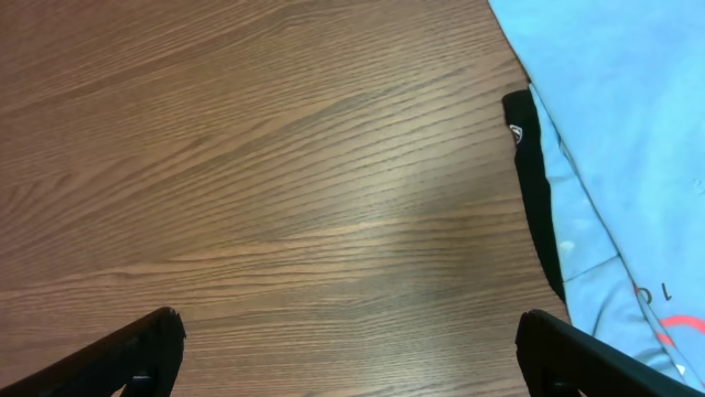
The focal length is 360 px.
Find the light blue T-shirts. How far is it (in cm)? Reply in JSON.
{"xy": [632, 121], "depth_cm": 27.0}
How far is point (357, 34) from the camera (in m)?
0.33
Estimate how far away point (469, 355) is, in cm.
32.8
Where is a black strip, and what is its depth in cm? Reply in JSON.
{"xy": [535, 189], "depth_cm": 30.2}
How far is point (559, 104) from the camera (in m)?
0.29
